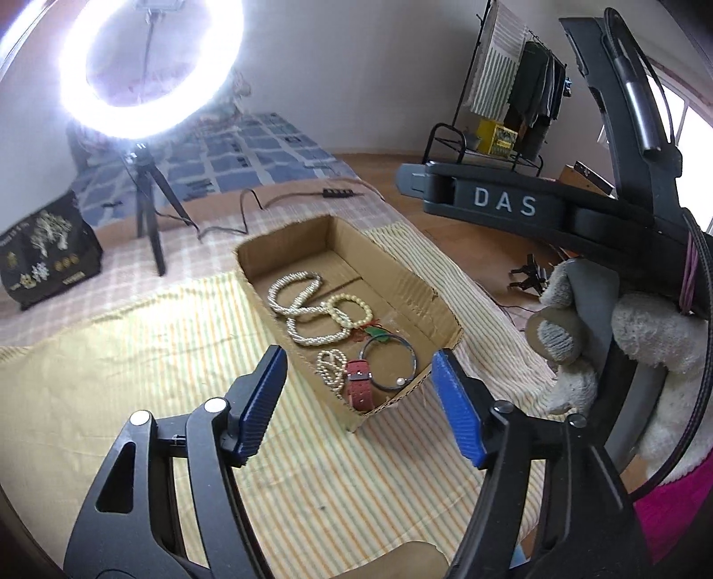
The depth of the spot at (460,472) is 23 centimetres.
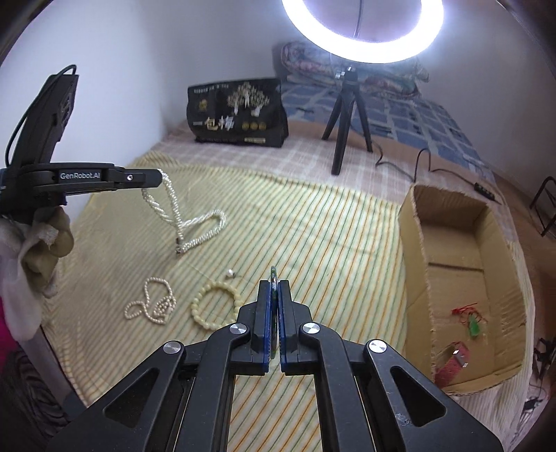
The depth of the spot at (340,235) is 27 centimetres.
